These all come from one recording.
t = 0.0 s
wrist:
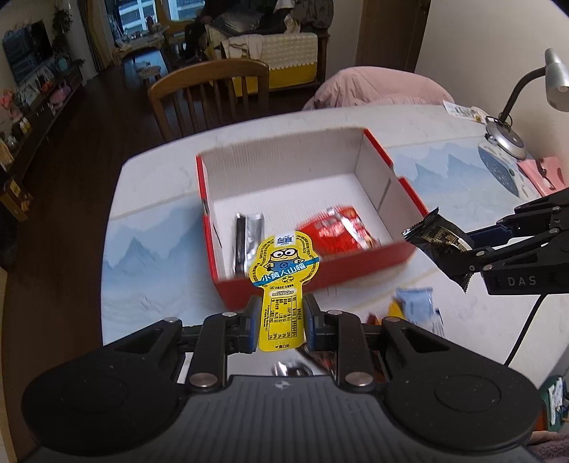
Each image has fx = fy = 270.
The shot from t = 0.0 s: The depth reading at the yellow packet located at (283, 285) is 150 mm.
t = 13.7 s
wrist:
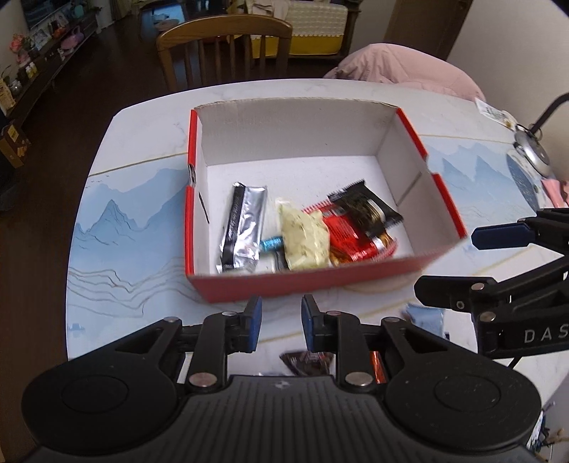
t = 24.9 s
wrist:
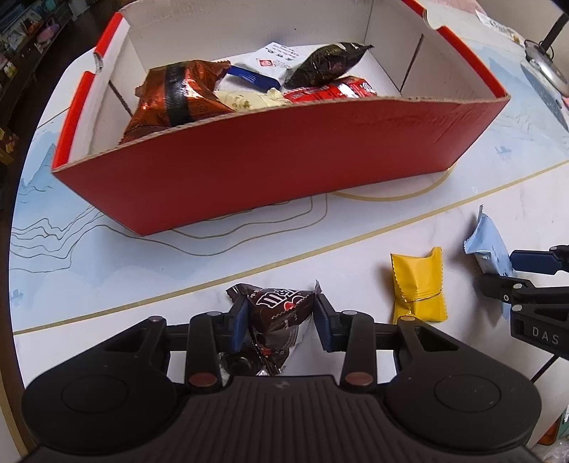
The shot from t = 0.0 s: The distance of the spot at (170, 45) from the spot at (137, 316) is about 4267 mm.
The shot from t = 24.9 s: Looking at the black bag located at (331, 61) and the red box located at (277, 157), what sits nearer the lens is the red box.
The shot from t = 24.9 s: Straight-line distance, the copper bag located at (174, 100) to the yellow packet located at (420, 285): 205 mm.
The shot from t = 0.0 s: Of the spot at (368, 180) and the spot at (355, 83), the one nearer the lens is the spot at (368, 180).
